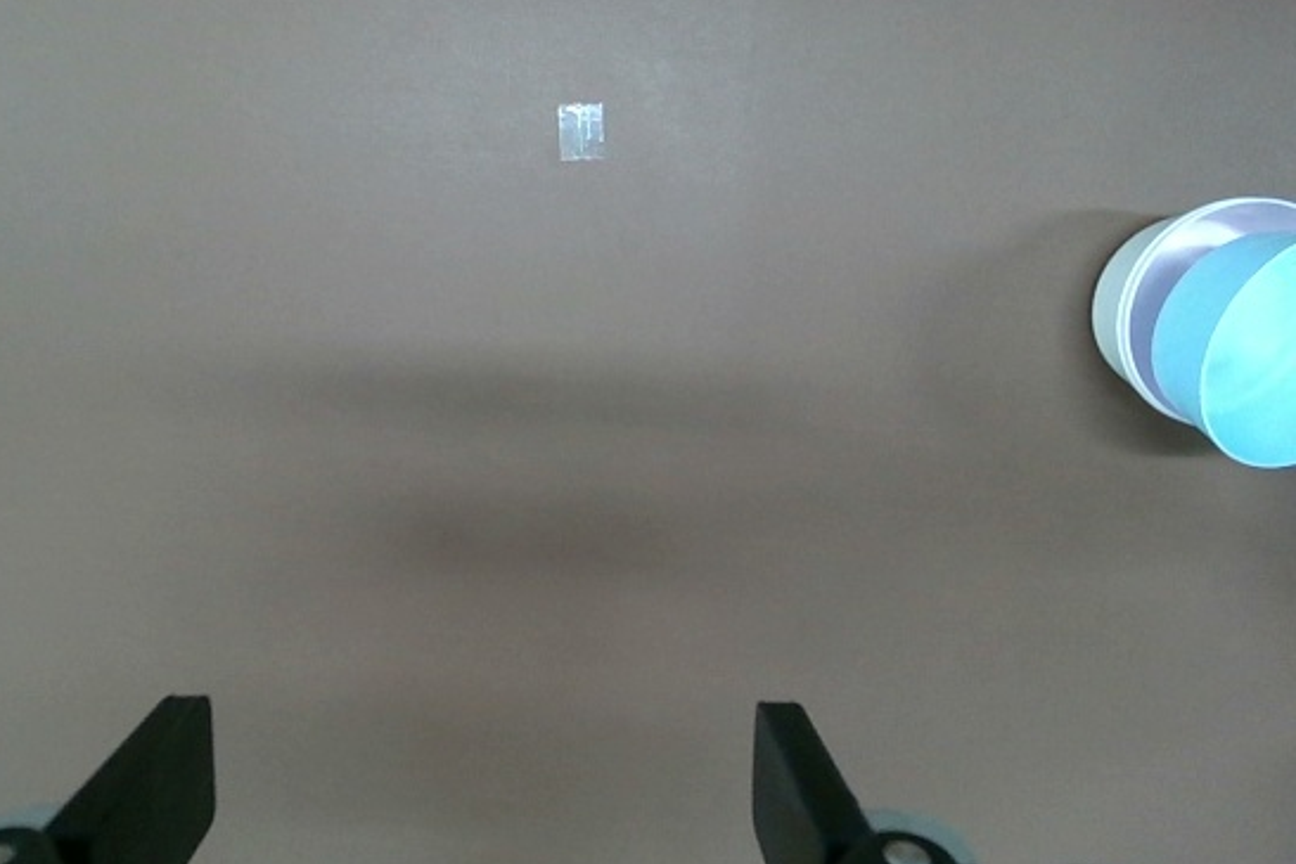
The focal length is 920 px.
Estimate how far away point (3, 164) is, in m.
0.511
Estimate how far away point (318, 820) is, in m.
0.584
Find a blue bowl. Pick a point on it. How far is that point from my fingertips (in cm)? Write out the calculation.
Where the fingertips would meet: at (487, 719), depth ≈ 16.4 cm
Blue bowl: at (1226, 332), depth ≈ 41.0 cm
Forward = object depth - fingertip depth = 41.0 - 16.4 = 24.6 cm
Right of the fingertips ≈ 31.7 cm
Down from the fingertips ≈ -8.0 cm
Straight-line distance = √(forward² + right² + down²) = √(24.6² + 31.7² + (-8.0)²) = 40.9 cm
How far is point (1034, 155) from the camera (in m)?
0.498
